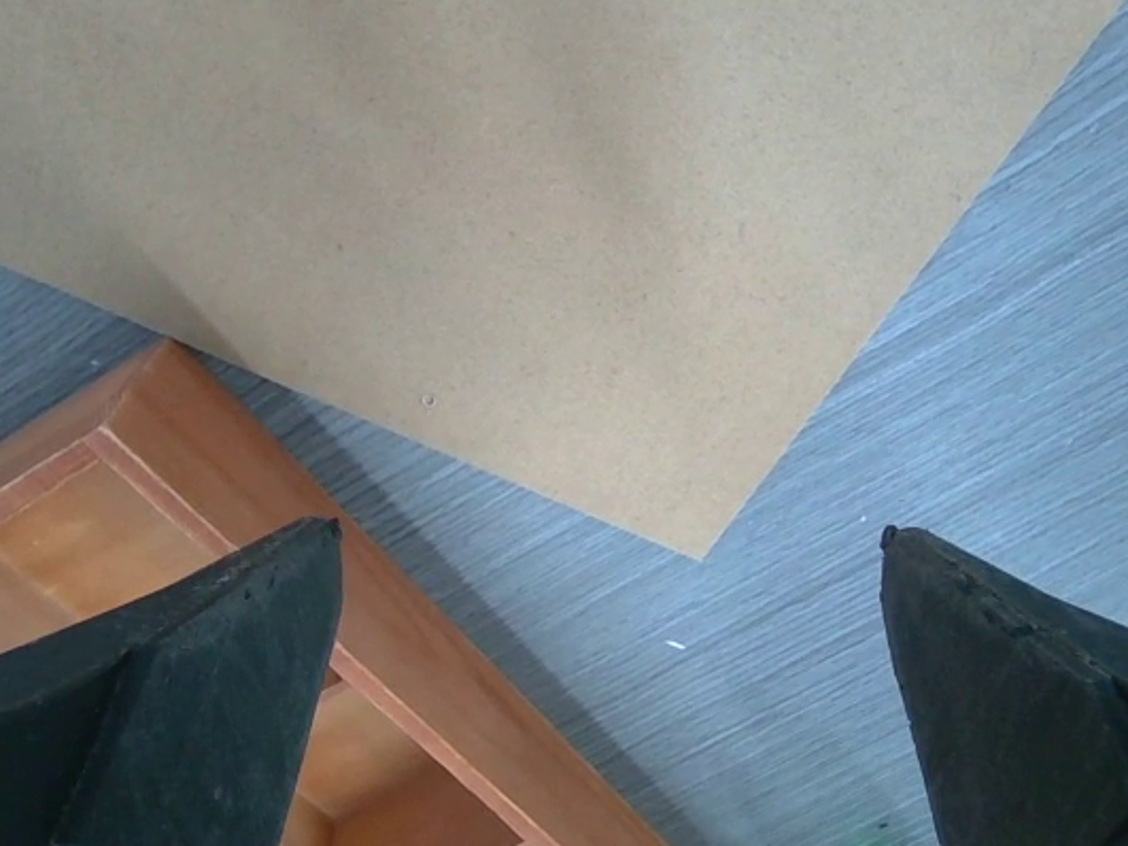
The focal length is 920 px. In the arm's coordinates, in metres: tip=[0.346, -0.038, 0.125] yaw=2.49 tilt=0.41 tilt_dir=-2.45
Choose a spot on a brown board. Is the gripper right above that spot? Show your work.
Brown board: pixel (527, 171)
Going straight down, the gripper lands at: (574, 310)
Offset right in the picture ≈ -0.011 m
Offset up in the picture ≈ 0.037 m
Picture right, in the arm's axes = (cos(yaw), sin(yaw)) = (cos(2.49), sin(2.49)) = (-0.795, 0.606)
Picture up, in the arm's axes = (-sin(yaw), cos(yaw)) = (-0.606, -0.795)
Move = offset right · picture right + offset up · picture up = -0.011 · (-0.795, 0.606) + 0.037 · (-0.606, -0.795) = (-0.014, -0.036) m
New position = tip + move = (0.346, -0.038) + (-0.014, -0.036) = (0.332, -0.074) m
Distance to move = √((-0.014)² + (-0.036)²) = 0.039 m
Lined up (within 0.02 m)? 0.039 ≥ 0.02, so no
